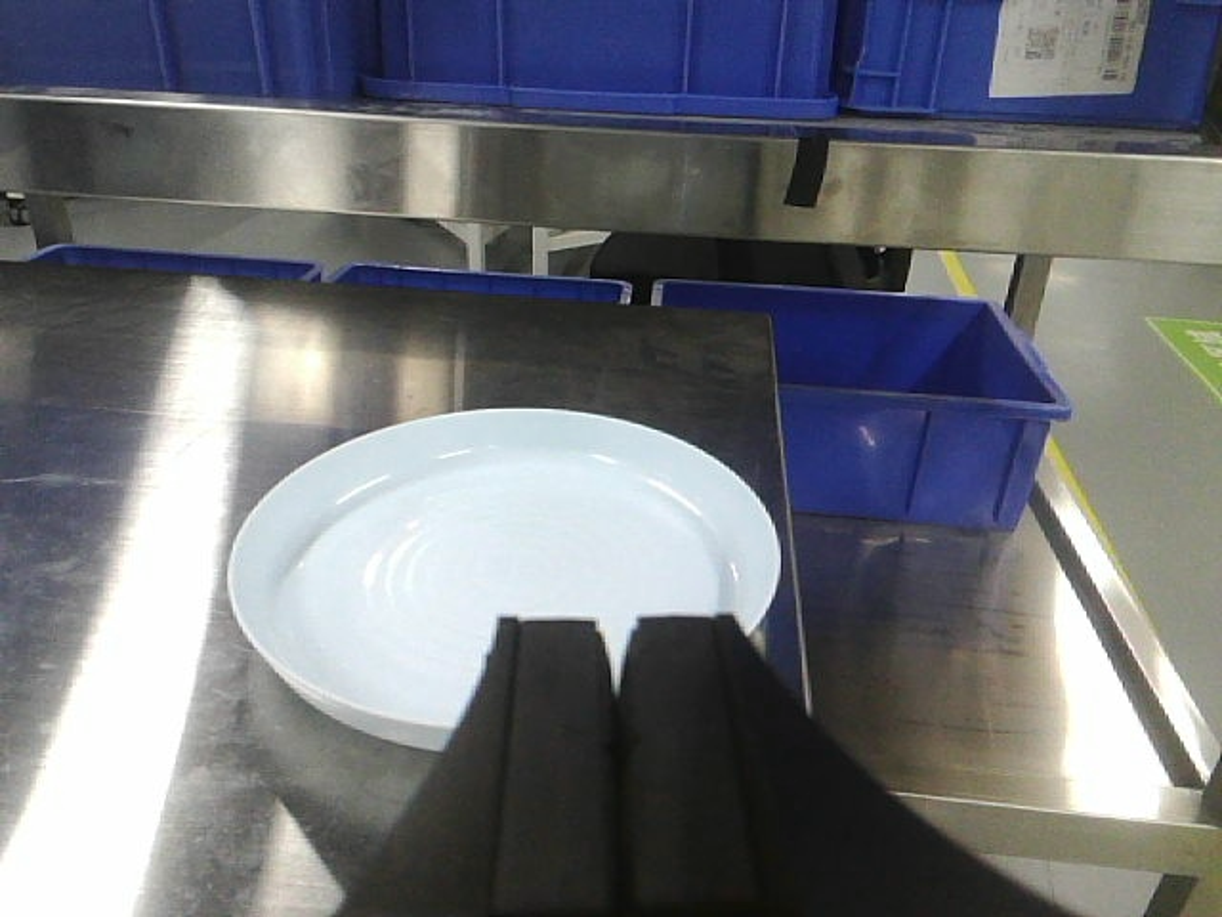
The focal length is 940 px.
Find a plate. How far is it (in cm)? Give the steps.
Position in the image: (379, 562)
Edges: (255, 646), (729, 469)
Span in pixels = sqrt((729 - 255)^2 + (646 - 469)^2) = 506 px
Real span: about 17.8 cm
Distance = focal length * real span / span in pixels = 940 * 17.8 / 506 = 33.1 cm
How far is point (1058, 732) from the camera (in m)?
0.783
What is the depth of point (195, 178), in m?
0.575
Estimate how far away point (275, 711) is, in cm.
28.2
